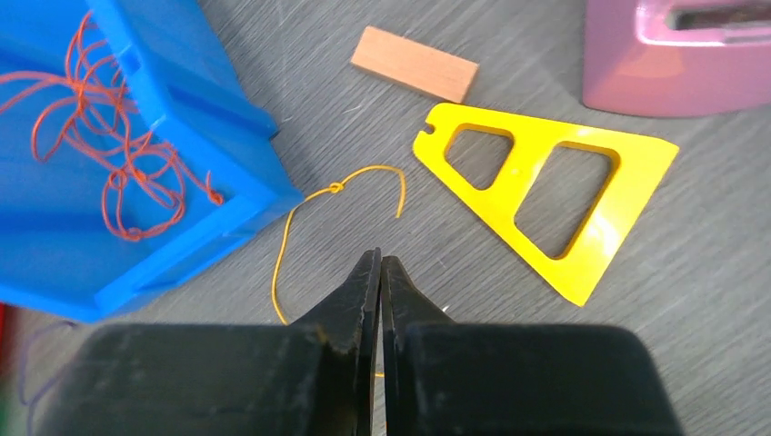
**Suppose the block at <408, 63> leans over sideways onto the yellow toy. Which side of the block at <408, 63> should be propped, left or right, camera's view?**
right

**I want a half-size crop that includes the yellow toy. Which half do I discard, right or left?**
left

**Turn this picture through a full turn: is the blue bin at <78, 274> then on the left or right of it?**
left

